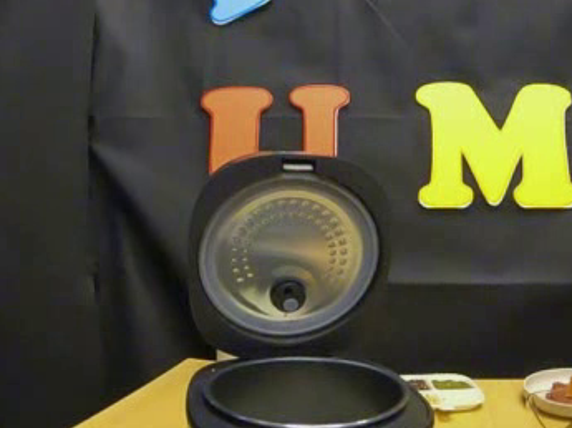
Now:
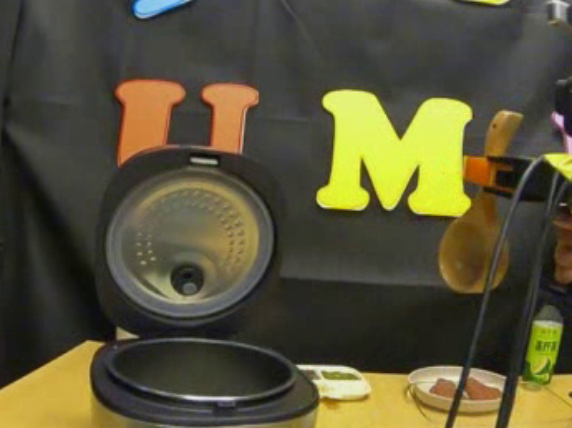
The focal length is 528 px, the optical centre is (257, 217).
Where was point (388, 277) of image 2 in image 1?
[500, 277]
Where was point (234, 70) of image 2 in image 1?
[322, 70]
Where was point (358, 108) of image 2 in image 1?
[454, 100]
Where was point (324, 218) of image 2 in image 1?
[429, 218]
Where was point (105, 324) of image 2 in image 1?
[203, 346]
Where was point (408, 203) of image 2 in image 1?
[514, 197]
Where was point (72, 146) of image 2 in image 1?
[161, 161]
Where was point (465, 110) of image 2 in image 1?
[564, 94]
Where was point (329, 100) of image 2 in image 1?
[422, 94]
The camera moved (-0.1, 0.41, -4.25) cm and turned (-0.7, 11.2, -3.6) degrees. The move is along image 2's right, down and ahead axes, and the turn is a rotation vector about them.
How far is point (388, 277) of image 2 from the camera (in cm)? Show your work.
Match in image 1: (500, 277)
Lens distortion: too large to triangulate
Depth by eye ≈ 109.4 cm
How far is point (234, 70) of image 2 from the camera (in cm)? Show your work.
Match in image 1: (322, 70)
Lens distortion: too large to triangulate
Depth by eye ≈ 111.7 cm
